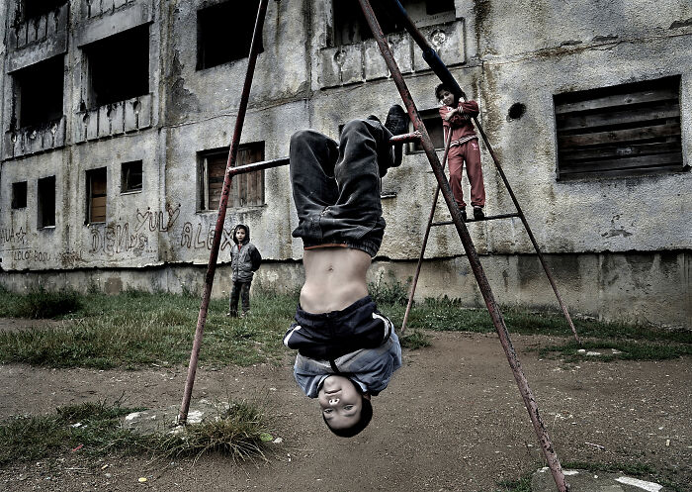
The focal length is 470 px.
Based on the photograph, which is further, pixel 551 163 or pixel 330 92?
pixel 330 92

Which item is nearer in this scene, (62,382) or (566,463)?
(566,463)

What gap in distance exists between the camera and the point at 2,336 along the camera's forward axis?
518 cm

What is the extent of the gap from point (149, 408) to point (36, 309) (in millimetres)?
5218

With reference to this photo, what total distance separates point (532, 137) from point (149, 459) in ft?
21.8

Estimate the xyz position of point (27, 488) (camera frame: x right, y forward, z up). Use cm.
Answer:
(-162, 241, -123)

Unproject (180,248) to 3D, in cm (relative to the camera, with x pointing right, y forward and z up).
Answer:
(-346, 988, -6)

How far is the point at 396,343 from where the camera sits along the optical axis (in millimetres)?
2475

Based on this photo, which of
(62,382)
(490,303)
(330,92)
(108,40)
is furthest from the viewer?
(108,40)

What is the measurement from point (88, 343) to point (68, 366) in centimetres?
51

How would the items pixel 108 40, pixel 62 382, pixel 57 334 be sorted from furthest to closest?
pixel 108 40
pixel 57 334
pixel 62 382

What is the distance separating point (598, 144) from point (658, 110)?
33.7 inches

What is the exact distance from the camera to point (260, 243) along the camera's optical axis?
9055 millimetres

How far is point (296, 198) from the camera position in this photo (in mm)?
2580

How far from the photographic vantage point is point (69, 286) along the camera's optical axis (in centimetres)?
1158

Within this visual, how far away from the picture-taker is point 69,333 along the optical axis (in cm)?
523

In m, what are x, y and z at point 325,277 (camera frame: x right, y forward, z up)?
(-0.10, 2.38, -0.16)

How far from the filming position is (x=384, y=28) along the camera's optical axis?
9.27 meters

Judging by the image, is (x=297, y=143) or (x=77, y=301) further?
(x=77, y=301)

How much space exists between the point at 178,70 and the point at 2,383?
8.03 m

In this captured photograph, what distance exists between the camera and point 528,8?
730cm

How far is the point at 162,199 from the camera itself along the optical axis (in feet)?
33.3

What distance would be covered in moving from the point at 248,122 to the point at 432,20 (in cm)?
394
